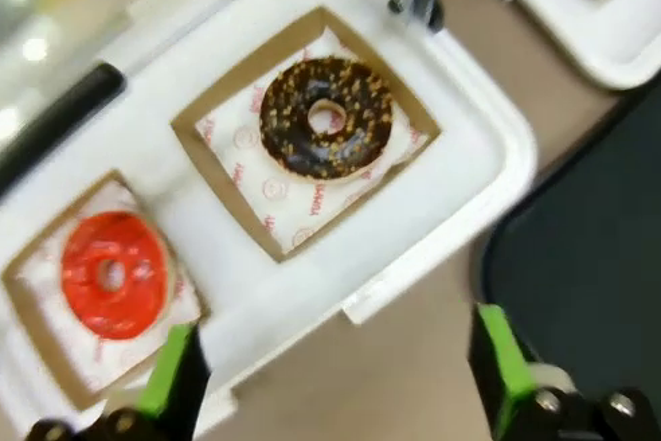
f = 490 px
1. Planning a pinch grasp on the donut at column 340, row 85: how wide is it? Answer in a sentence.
The estimated width of the donut at column 340, row 85 is 9.0 cm.
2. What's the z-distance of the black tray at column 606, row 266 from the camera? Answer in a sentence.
Along the camera's viewing axis, the black tray at column 606, row 266 is 31.8 cm out.
